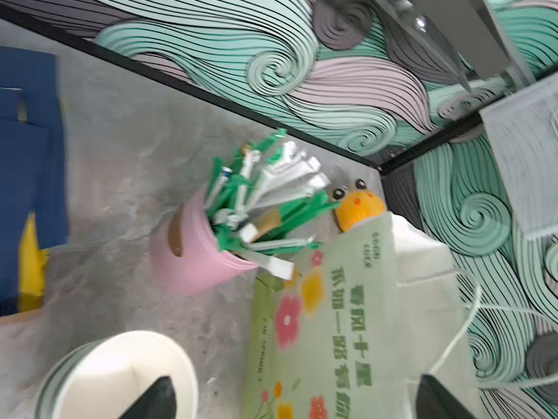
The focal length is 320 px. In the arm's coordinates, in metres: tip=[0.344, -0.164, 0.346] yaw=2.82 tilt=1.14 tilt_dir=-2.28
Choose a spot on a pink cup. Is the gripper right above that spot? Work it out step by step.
Pink cup: at (191, 266)
Going straight down, the gripper lands at: (97, 403)
Offset right in the image ≈ 0.057 m
Offset up in the image ≈ 0.123 m
Image right, in the arm's axes = (cos(yaw), sin(yaw)) = (cos(2.82), sin(2.82)) = (-0.949, 0.316)
Image up, in the arm's axes = (-sin(yaw), cos(yaw)) = (-0.316, -0.949)
Move = offset right * image right + offset up * image up = 0.057 * (-0.949, 0.316) + 0.123 * (-0.316, -0.949) = (-0.093, -0.099) m
Target = tip + move = (0.344, -0.164) + (-0.093, -0.099) = (0.251, -0.263) m
Length of the move = sqrt((-0.093)^2 + (-0.099)^2) = 0.136 m
Lined up (within 0.02 m)? 0.136 >= 0.02, so no
